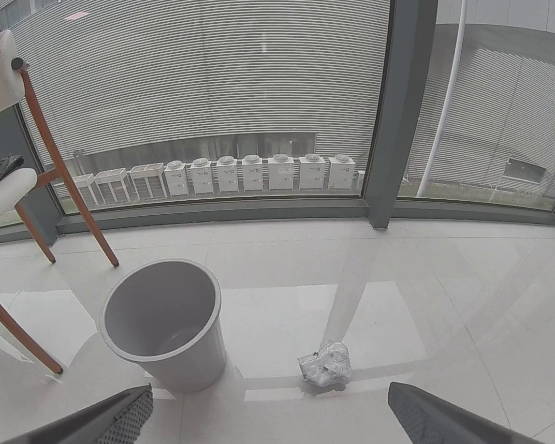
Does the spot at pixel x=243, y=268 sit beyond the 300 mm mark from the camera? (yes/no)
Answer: yes
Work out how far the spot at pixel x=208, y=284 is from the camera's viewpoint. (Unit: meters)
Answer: The depth is 0.470 m.
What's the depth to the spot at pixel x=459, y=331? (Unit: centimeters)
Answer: Somewhere near 60.1 cm.
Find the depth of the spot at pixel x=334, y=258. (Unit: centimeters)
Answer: That's 84.8 cm.
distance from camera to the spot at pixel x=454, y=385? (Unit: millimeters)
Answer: Its depth is about 471 mm.
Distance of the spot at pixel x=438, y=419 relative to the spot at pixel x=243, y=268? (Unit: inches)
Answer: The distance is about 30.1 in.
